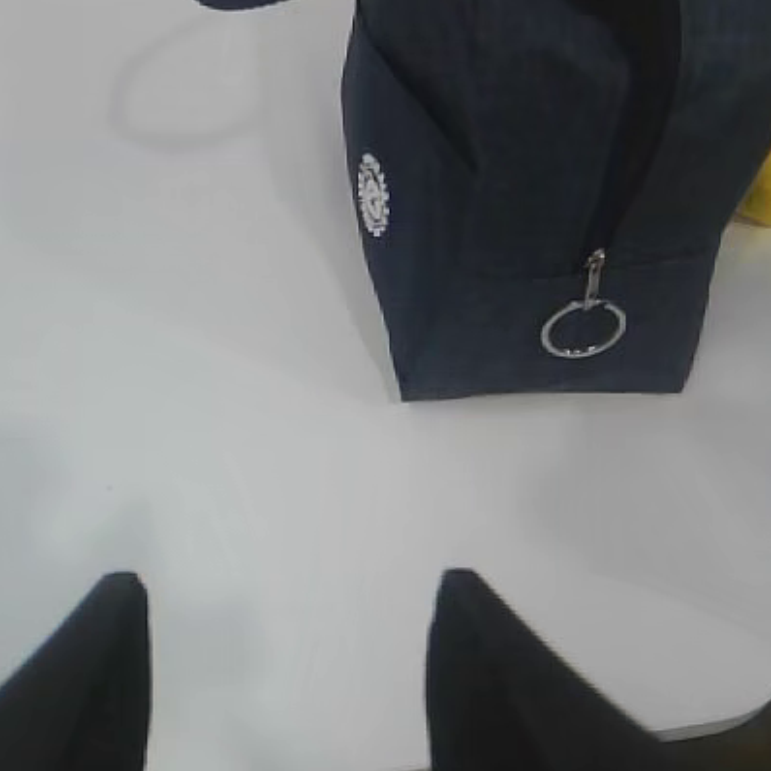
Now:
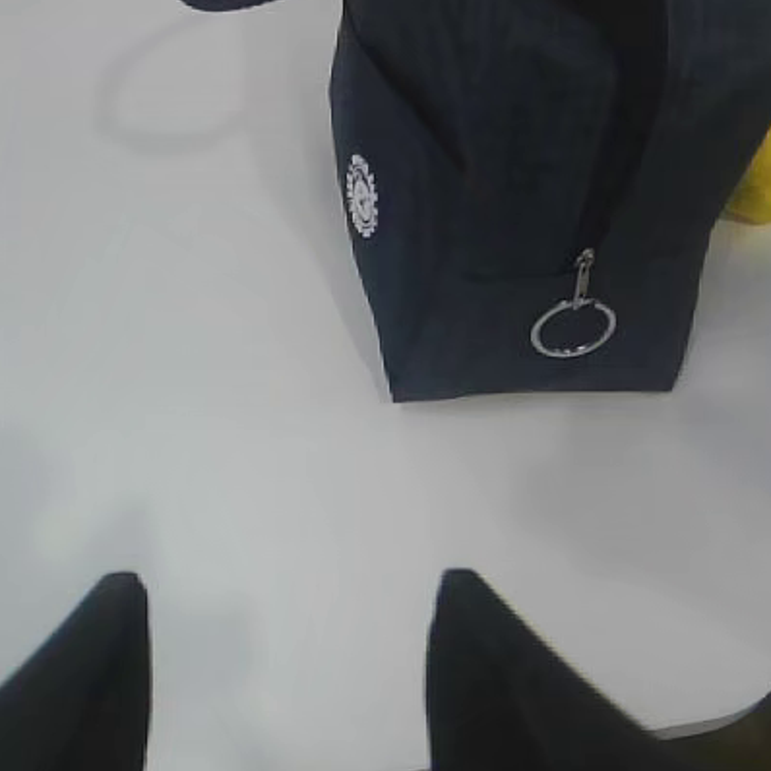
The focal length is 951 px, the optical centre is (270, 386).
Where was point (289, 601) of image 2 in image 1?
[297, 599]
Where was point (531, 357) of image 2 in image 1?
[541, 357]
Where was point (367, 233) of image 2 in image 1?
[377, 232]
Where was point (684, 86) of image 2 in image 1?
[697, 87]
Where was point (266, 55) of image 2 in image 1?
[277, 54]
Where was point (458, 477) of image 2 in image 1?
[466, 477]
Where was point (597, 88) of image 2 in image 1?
[610, 88]
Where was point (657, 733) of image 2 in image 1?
[659, 734]
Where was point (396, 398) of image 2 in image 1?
[404, 397]
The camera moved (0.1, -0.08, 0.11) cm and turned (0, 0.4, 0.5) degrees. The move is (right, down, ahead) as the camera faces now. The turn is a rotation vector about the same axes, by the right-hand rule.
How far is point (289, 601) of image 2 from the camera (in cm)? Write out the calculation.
Match in image 1: (297, 599)
Lens distortion: small
With the camera's turn undone = (297, 599) rotated by (0, -0.4, -0.5) degrees = (292, 599)
Disparity in x = 292 - 289 = 3 px, too small to triangulate
Depth ~ 36.3 cm
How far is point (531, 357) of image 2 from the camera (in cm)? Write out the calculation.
Match in image 1: (541, 357)
Lens distortion: small
With the camera's turn undone = (541, 357) rotated by (0, -0.4, -0.5) degrees = (534, 355)
Disparity in x = 534 - 531 = 3 px, too small to triangulate
Depth ~ 37.1 cm
